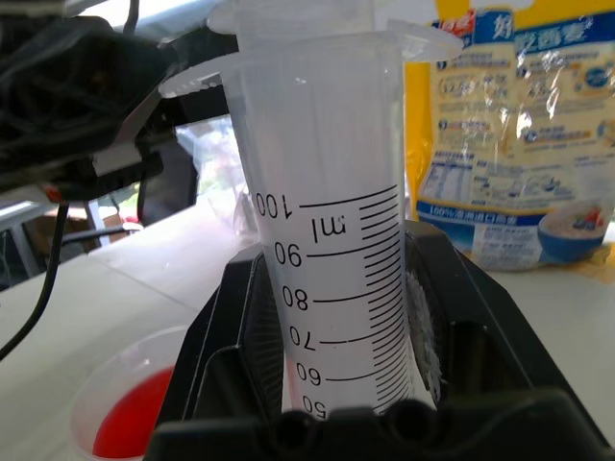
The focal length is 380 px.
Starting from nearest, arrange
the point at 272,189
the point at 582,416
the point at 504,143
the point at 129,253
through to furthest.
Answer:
the point at 582,416 < the point at 272,189 < the point at 504,143 < the point at 129,253

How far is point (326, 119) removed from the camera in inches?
2.60

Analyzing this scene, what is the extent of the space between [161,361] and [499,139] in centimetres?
33.0

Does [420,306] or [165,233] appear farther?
[165,233]

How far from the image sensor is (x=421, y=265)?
0.072 metres

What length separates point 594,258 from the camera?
0.374 metres

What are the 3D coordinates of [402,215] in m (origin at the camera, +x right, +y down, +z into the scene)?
(0.020, -0.003, 0.078)

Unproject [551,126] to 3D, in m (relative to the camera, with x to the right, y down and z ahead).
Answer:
(0.227, -0.095, 0.341)

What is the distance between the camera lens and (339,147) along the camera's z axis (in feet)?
0.221

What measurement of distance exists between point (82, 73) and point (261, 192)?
0.050 metres

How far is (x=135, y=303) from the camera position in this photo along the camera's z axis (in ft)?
1.456

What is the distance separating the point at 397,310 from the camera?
0.081 metres

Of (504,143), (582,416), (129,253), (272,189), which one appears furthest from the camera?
(129,253)

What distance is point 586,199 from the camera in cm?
33.7

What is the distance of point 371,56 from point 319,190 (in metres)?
0.025

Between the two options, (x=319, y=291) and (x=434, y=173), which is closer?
(x=319, y=291)

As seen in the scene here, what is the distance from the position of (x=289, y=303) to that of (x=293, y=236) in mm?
16

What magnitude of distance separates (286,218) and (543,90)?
0.373m

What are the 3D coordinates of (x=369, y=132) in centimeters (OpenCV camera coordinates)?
(1.2, -1.8, 6.8)

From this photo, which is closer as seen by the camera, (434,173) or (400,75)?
(400,75)

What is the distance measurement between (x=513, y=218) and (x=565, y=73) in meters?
0.142

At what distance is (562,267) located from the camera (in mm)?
383

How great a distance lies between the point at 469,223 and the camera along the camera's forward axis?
35.8 cm
